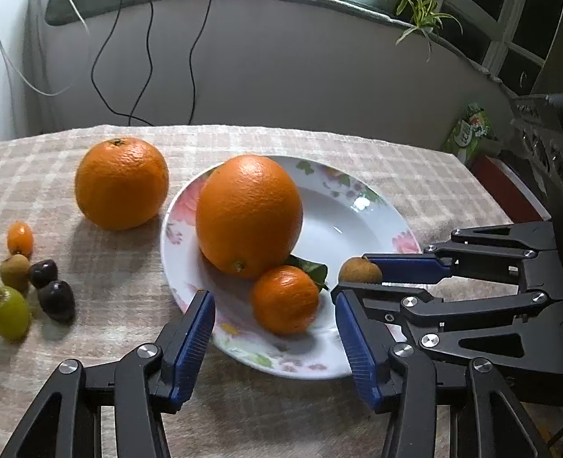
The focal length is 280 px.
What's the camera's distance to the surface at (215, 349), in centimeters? 14.7
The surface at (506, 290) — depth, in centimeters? 22.7
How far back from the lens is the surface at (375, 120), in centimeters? 70.5
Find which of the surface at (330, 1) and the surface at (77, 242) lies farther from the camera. surface at (330, 1)
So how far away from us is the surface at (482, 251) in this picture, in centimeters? 12.8
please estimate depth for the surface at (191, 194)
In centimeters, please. 18.7
